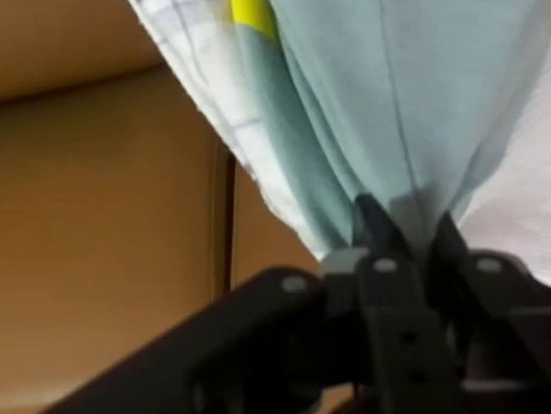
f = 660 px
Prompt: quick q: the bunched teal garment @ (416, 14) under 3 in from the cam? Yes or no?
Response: no

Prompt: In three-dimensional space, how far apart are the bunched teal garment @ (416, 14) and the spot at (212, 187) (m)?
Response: 0.591 m

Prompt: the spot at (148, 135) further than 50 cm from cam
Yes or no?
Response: yes

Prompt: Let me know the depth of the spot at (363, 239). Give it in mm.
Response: 152 mm

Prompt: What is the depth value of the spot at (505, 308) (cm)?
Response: 11.2 cm

